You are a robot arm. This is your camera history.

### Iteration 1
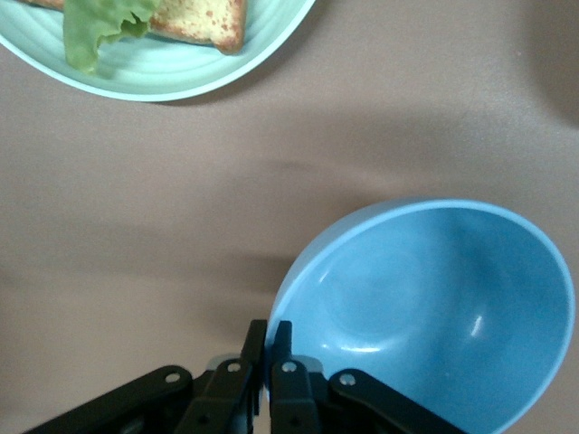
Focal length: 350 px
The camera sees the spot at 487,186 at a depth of 21.5 cm.
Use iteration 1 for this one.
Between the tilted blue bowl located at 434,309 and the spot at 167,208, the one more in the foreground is the tilted blue bowl located at 434,309.

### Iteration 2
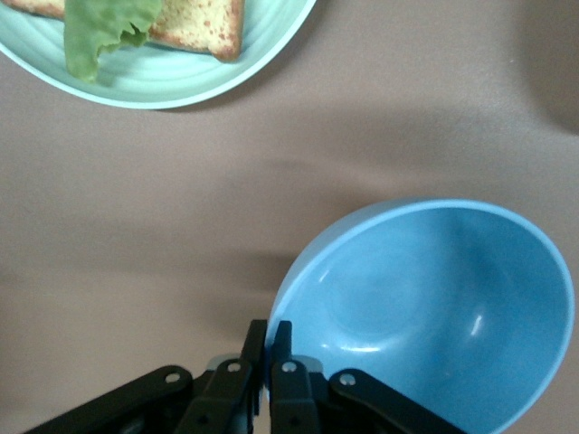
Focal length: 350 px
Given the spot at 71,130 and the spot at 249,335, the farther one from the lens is the spot at 71,130.

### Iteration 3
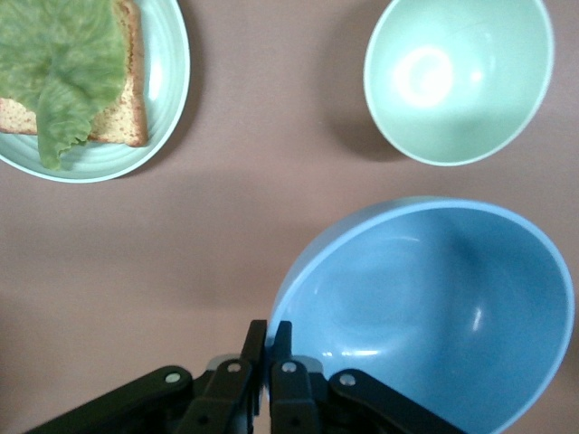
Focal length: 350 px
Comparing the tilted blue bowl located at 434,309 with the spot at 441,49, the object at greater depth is the spot at 441,49.
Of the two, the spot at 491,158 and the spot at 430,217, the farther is the spot at 491,158.
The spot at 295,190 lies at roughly 32.6 cm from the camera.
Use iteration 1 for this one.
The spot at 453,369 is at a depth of 18.2 cm.
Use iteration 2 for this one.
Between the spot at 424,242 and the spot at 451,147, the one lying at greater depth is the spot at 451,147.
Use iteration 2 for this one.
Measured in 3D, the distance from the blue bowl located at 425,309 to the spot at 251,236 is 11.4 cm.
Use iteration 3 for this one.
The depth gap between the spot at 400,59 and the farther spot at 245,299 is 7.3 cm.
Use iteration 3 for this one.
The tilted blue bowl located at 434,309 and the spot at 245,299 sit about 21.1 cm from each other.
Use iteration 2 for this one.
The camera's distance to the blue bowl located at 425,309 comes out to 19.3 cm.
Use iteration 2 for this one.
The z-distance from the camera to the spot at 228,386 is 10.6 cm.
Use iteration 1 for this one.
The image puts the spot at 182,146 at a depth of 21.0 cm.
